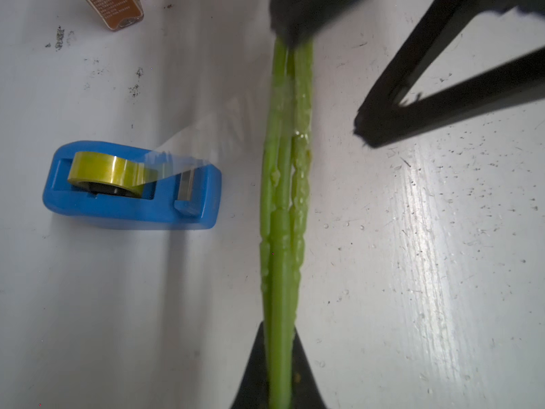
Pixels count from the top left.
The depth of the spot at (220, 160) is 21.3cm.
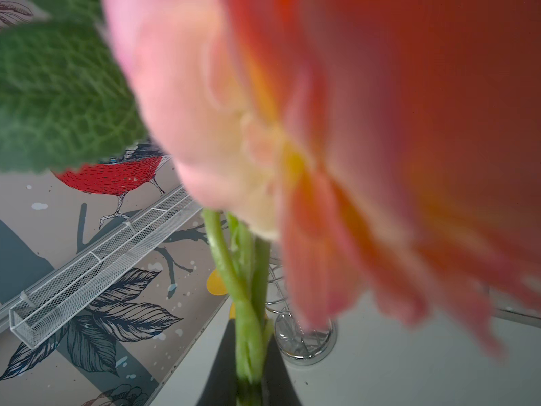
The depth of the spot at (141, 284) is 57.9cm.
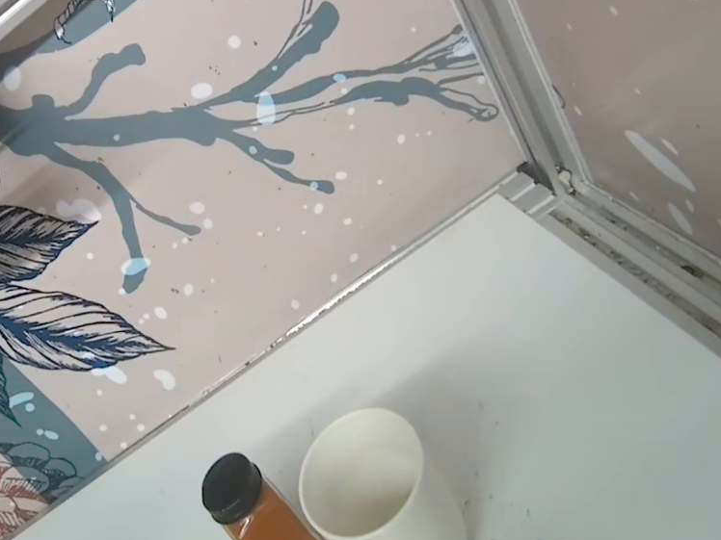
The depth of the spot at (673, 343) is 51.1cm.
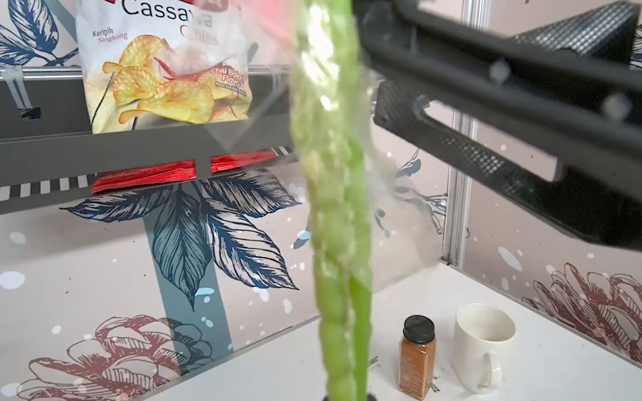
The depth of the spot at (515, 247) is 72.2cm.
